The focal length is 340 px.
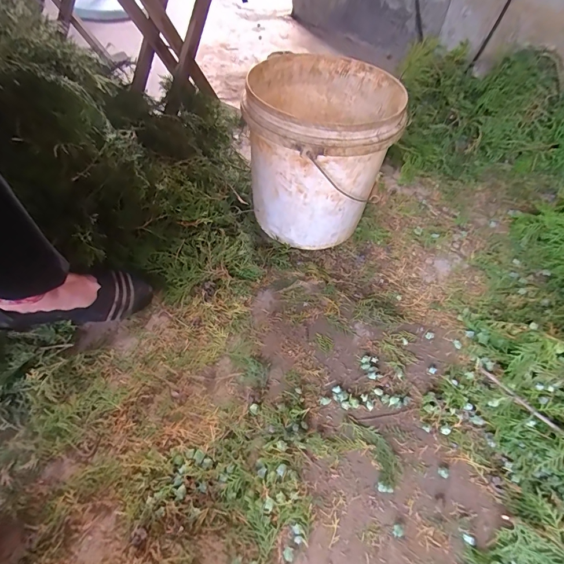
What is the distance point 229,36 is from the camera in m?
1.447

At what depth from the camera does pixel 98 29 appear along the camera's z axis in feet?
5.096

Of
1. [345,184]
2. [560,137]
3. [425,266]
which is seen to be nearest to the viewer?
[345,184]

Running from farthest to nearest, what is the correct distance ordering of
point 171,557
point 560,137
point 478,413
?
point 560,137 > point 478,413 > point 171,557

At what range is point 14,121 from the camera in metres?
0.473

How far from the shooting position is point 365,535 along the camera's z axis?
0.382 meters

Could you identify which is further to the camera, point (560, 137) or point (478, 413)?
point (560, 137)

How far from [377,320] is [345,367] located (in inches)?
4.23

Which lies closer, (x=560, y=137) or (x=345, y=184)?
(x=345, y=184)

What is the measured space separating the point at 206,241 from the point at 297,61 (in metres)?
0.377

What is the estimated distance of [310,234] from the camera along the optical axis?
0.638m

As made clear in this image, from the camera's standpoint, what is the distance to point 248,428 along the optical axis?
448 millimetres

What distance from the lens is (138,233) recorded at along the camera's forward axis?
58.5 centimetres

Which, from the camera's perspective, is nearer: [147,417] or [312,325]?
[147,417]

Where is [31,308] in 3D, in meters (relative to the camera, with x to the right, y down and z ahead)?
(-0.350, 0.037, 0.477)

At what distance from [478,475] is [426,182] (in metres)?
0.641

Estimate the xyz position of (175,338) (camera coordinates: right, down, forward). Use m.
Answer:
(-0.165, 0.088, 0.529)

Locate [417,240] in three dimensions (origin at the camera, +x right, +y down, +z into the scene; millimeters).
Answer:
(284, -87, 714)

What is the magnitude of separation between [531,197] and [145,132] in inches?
33.04

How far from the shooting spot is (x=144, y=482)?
402mm

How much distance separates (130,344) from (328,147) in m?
0.413

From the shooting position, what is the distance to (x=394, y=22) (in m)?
1.335

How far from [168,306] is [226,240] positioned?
0.156 metres
